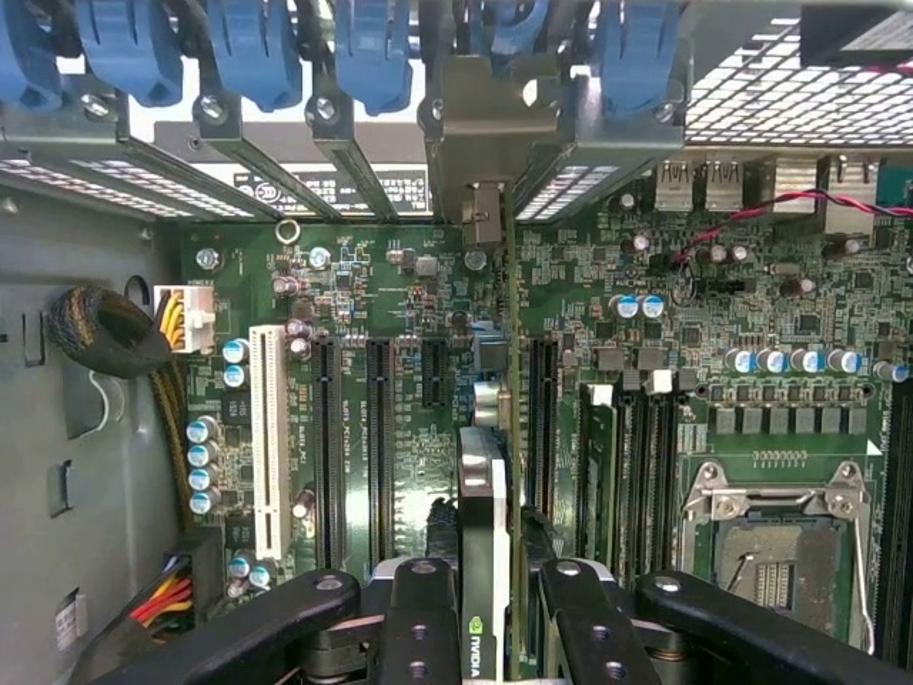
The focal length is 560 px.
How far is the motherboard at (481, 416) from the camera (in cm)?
21.9
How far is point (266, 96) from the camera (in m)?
0.092
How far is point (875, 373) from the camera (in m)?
0.218
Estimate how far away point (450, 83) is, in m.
0.099
